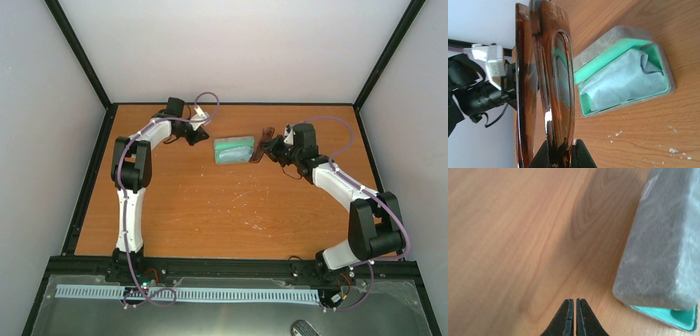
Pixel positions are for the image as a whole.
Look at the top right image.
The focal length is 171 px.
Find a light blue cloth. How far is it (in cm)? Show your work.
Pixel: (626, 84)
Edges: (608, 64), (632, 99)
Apparent size = sqrt((632 - 608)^2 + (99 - 64)^2) = 42 px
Physical size ≈ 6.0 cm
Distance = focal length * physical size / apparent size = 171 * 6.0 / 42 = 24.4 cm
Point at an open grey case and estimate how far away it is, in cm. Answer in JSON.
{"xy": [619, 79], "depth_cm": 25.3}
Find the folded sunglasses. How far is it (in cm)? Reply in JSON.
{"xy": [546, 67], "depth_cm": 7.0}
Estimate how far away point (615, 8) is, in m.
0.282
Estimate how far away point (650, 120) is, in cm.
22.3
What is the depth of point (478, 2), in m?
0.511
